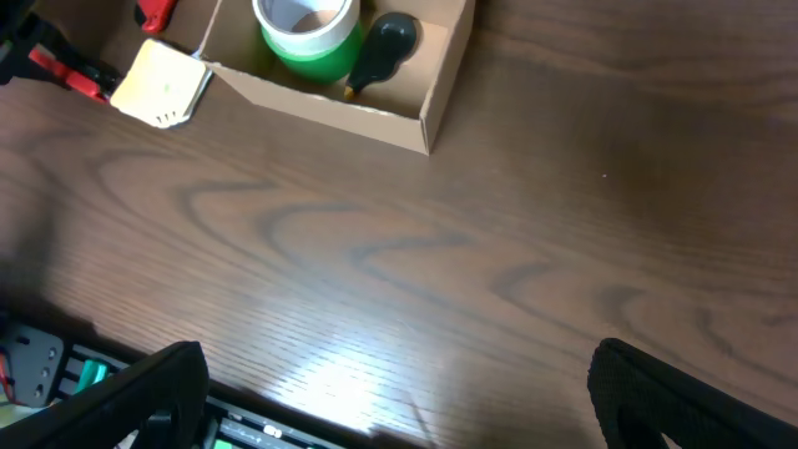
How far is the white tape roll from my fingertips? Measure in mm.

Roughly 285 millimetres

